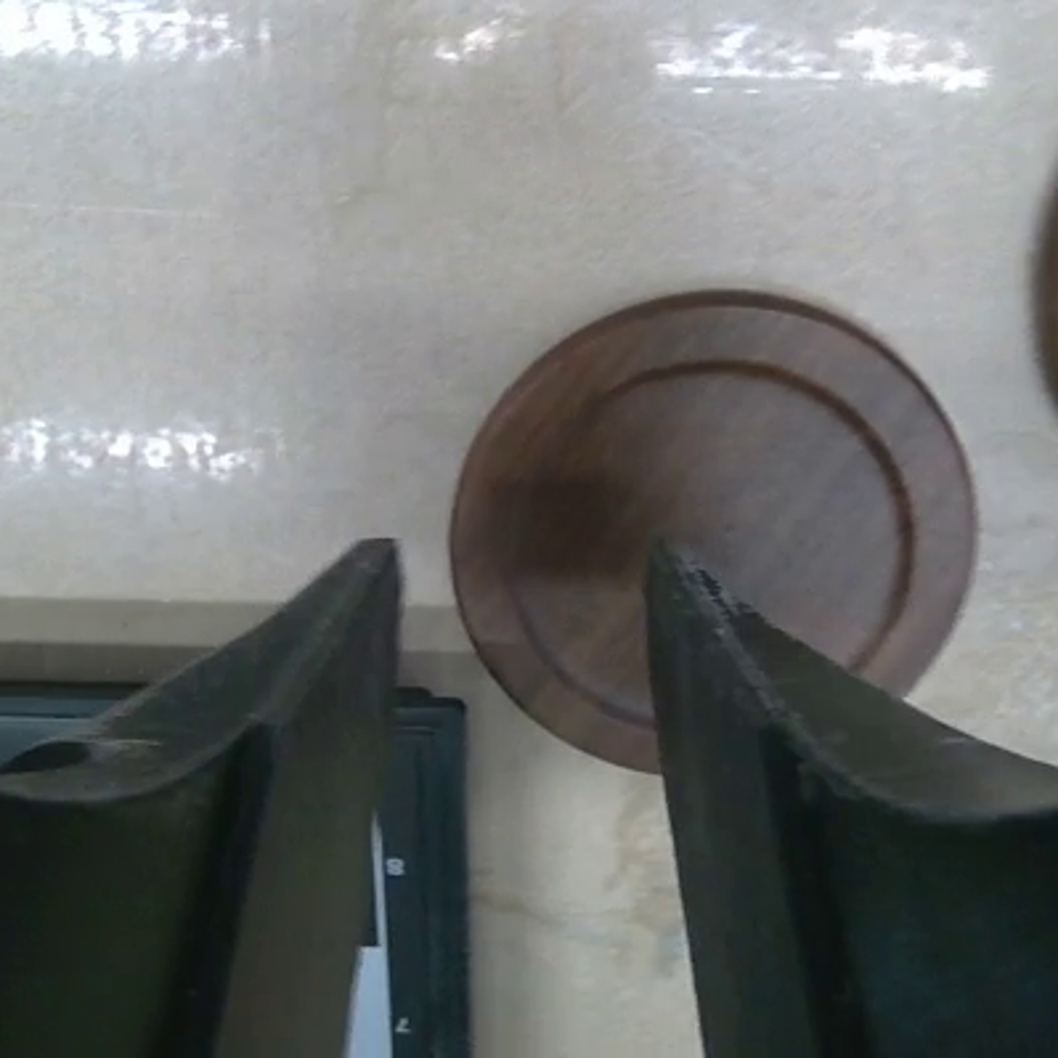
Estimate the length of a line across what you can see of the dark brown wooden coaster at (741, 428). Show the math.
Real size ≈ 9.0 cm
Opposite edges: (460, 597), (955, 439)
Apparent size = √((955 - 460)² + (597 - 439)²) = 520 px
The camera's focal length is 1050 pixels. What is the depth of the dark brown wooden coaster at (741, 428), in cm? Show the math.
Distance from the camera = focal length · real size / apparent size = 1050 · 9.0 / 520 = 18.2 cm
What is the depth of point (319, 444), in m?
0.182
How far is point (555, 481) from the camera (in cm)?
18.1
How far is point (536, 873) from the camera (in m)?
0.208
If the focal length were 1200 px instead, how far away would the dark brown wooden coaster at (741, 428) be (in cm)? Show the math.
Distance from the camera = focal length · real size / apparent size = 1200 · 9.0 / 520 = 20.8 cm
